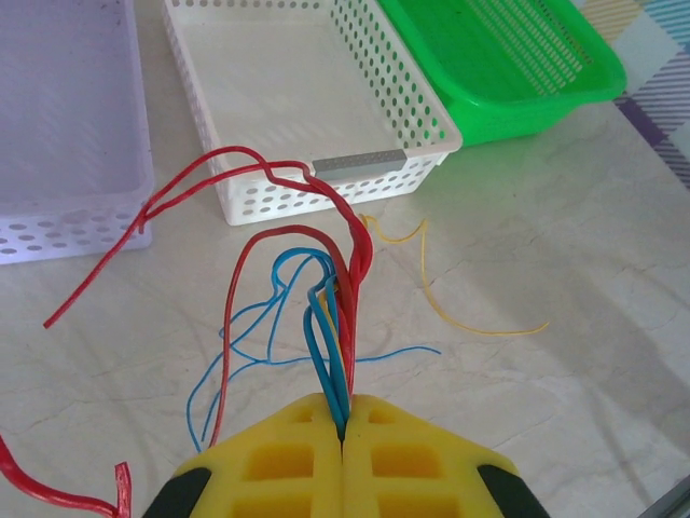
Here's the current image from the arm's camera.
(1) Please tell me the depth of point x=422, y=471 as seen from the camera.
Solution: 0.07 meters
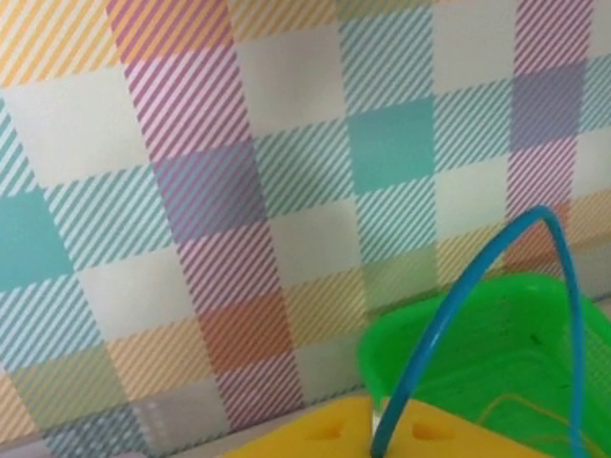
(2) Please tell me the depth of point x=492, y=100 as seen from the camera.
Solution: 0.61 meters
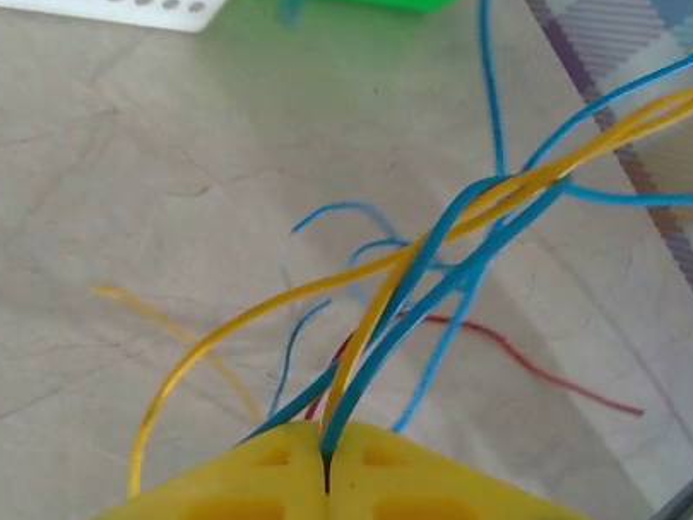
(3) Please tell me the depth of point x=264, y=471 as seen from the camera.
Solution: 0.08 meters
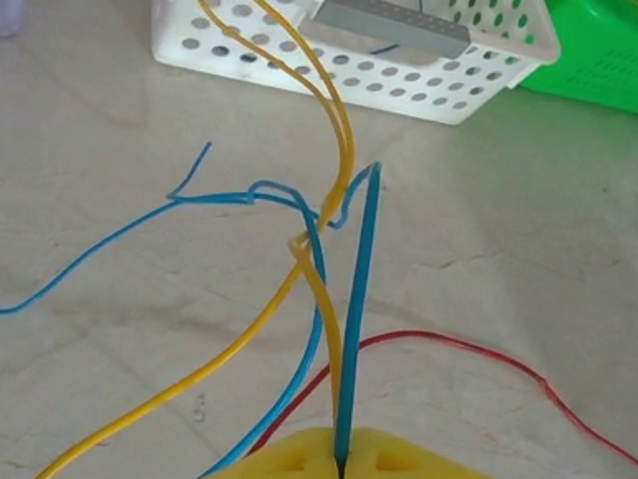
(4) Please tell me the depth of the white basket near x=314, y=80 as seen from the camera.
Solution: 0.35 meters
